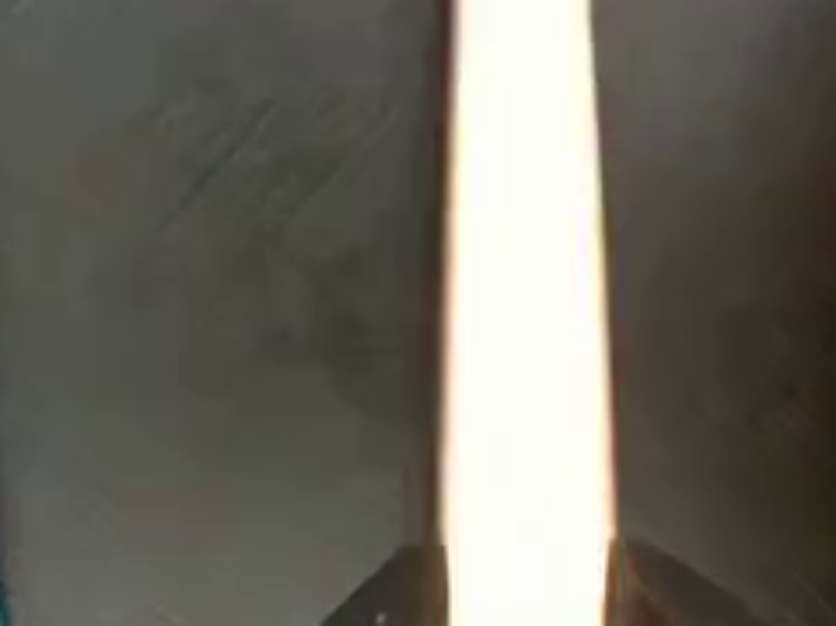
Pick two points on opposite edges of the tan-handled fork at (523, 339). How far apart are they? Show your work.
True size: about 1.7 cm
Edge pixels: (444, 342), (608, 337)
Size in the image = sqrt((608 - 444)^2 + (342 - 337)^2) = 164 px
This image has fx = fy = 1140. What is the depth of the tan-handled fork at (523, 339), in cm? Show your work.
Depth = focal length * true size / size in the image = 1140 * 1.7 / 164 = 11.8 cm
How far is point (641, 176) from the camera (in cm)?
12.3
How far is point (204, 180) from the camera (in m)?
0.116
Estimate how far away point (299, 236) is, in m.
0.120
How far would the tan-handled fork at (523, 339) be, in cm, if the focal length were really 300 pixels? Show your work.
Depth = focal length * true size / size in the image = 300 * 1.7 / 164 = 3.1 cm
